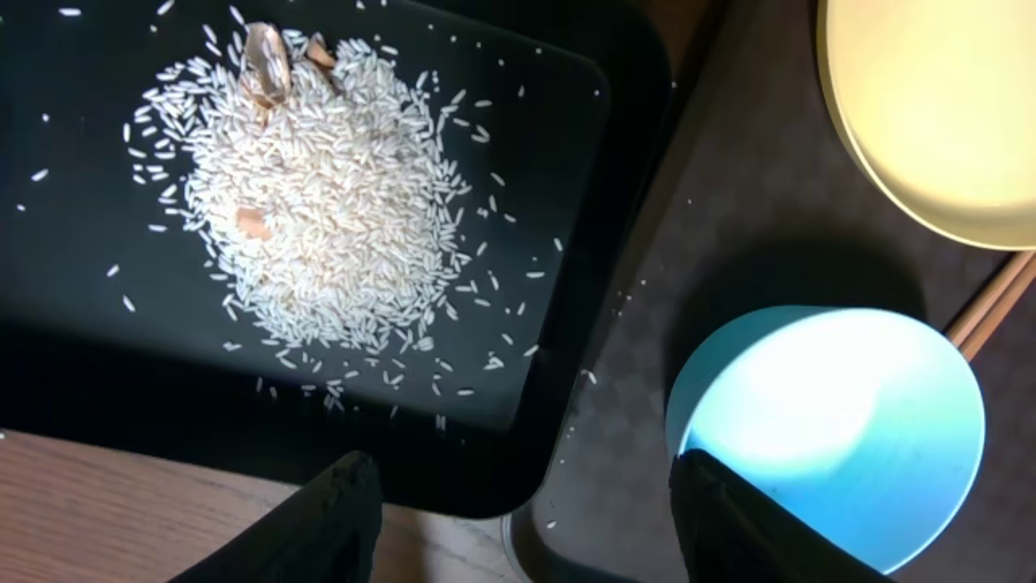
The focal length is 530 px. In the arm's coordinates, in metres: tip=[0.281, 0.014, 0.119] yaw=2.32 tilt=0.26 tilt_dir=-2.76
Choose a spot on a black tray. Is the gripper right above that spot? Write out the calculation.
Black tray: pixel (127, 381)
Going straight down, the gripper lands at: (491, 307)
Gap right in the picture: about -0.148 m
Gap up in the picture: about -0.029 m
Picture right, in the arm's axes = (cos(yaw), sin(yaw)) = (cos(2.32), sin(2.32)) = (-0.681, 0.732)
Picture up, in the arm's axes = (-sin(yaw), cos(yaw)) = (-0.732, -0.681)
Move = gap right * picture right + gap up * picture up = -0.148 * (-0.681, 0.732) + (-0.029) * (-0.732, -0.681) = (0.122, -0.089) m
Target = tip + move = (0.281, 0.014) + (0.122, -0.089) = (0.403, -0.075) m
Length of the move = sqrt(0.122^2 + (-0.089)^2) = 0.151 m
Lined up (within 0.02 m)? 0.151 >= 0.02, so no
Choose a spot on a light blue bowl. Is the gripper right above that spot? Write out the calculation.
Light blue bowl: pixel (826, 397)
Going straight down, the gripper lands at: (491, 307)
Gap right in the picture: about 0.153 m
Gap up in the picture: about -0.043 m
Picture right, in the arm's axes = (cos(yaw), sin(yaw)) = (cos(2.32), sin(2.32)) = (-0.681, 0.732)
Picture up, in the arm's axes = (-sin(yaw), cos(yaw)) = (-0.732, -0.681)
Move = gap right * picture right + gap up * picture up = 0.153 * (-0.681, 0.732) + (-0.043) * (-0.732, -0.681) = (-0.073, 0.141) m
Target = tip + move = (0.281, 0.014) + (-0.073, 0.141) = (0.208, 0.155) m
Length of the move = sqrt((-0.073)^2 + 0.141^2) = 0.159 m
Lined up (within 0.02 m)? 0.159 >= 0.02, so no
